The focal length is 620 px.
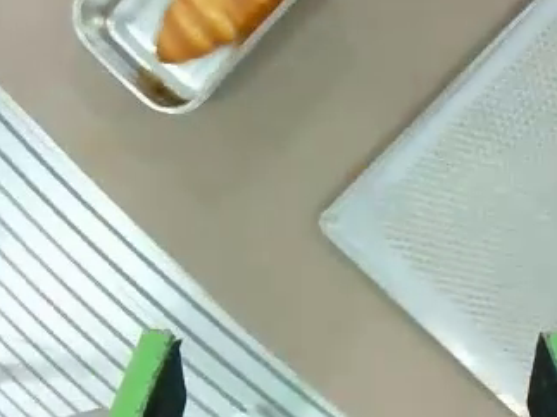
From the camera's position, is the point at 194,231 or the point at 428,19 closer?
the point at 428,19

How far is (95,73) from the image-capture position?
1.676 ft

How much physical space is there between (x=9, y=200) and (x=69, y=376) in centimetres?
21.7

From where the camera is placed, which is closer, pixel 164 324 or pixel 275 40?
pixel 275 40

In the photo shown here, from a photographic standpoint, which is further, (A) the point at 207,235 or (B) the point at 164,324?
(B) the point at 164,324

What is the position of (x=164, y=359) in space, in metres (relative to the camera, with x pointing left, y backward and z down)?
(0.024, -0.128, 0.032)

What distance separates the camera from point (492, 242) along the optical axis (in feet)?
1.67

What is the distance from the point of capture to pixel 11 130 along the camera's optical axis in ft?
2.19

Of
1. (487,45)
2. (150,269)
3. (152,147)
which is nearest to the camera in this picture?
(487,45)

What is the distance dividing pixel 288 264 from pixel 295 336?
0.213ft

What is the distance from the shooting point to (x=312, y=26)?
0.49 metres

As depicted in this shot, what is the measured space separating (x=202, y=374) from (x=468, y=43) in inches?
17.97

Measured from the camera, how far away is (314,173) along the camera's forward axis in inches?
20.12

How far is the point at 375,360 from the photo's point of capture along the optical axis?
1.749 ft

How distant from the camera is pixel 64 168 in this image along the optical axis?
669 millimetres

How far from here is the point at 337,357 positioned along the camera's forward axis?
53.5 centimetres

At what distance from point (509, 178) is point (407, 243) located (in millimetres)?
102

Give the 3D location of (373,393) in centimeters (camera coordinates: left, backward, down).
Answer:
(-8.1, -53.8, 16.6)

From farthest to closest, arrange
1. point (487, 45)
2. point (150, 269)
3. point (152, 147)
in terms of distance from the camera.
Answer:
point (150, 269)
point (152, 147)
point (487, 45)

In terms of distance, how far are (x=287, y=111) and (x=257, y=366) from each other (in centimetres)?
31.6

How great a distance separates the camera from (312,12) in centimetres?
49.0

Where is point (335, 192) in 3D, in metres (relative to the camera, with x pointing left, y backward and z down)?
(-0.046, -0.512, -0.013)

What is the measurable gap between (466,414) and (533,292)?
13.0cm
